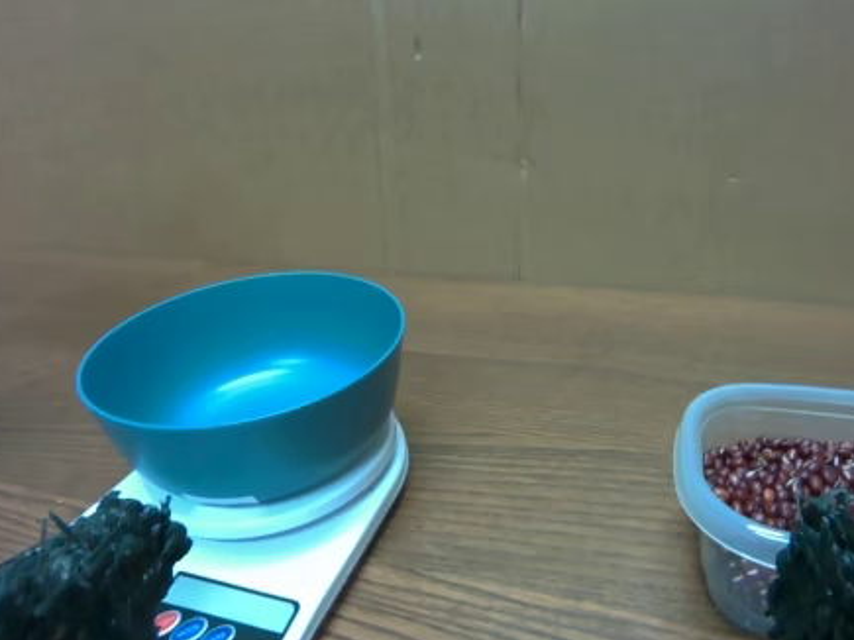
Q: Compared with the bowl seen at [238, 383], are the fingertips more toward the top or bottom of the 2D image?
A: Bottom.
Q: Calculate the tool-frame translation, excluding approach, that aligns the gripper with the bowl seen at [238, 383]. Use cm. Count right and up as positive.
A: [-15.8, -14.6]
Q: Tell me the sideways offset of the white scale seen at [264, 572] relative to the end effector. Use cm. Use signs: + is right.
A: -10.4
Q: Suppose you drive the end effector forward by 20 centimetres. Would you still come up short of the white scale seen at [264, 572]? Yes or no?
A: No.
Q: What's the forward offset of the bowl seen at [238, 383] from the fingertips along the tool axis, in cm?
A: 27.5
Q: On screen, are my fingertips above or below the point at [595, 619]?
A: Above.
